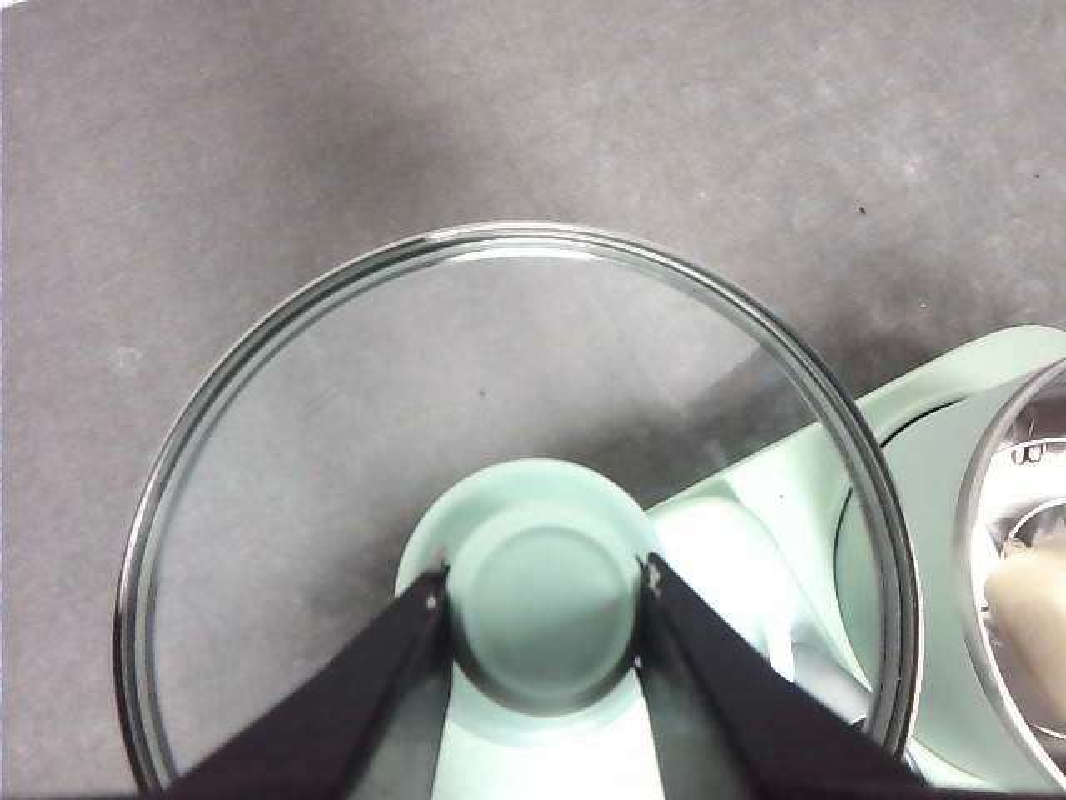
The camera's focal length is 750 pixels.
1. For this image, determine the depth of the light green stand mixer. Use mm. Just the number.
114
